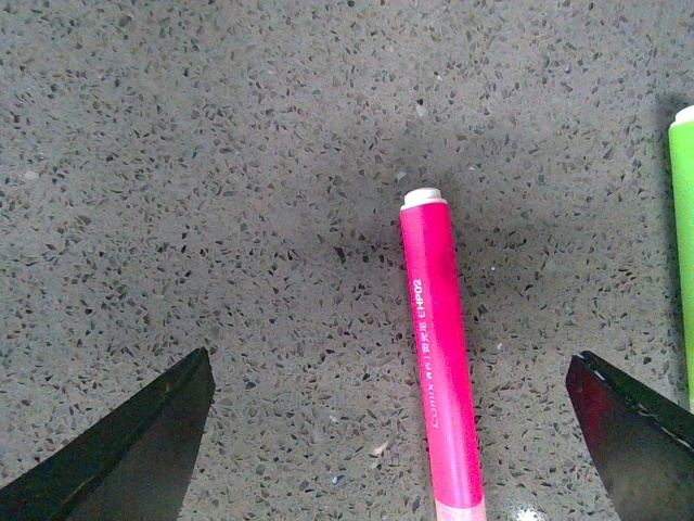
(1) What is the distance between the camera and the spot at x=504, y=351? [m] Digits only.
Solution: 0.141
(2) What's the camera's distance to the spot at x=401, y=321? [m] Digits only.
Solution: 0.140
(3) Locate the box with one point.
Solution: Not visible
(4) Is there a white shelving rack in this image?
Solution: No
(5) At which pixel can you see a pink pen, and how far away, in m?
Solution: x=440, y=358, 0.128 m
